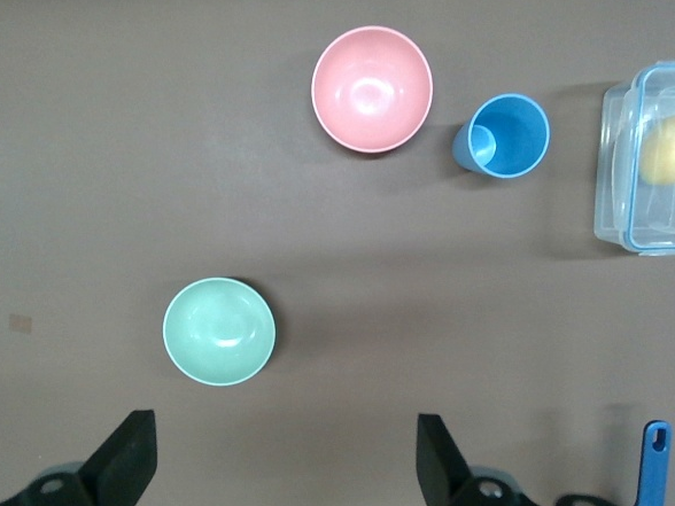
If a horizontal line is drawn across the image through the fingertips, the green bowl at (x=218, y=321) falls above it.
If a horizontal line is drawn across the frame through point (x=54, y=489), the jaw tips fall above it.
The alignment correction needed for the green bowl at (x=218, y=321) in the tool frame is 0.117 metres left and 0.067 metres down.
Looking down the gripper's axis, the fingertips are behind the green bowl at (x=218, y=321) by 0.410 metres.
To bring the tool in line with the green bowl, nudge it left.
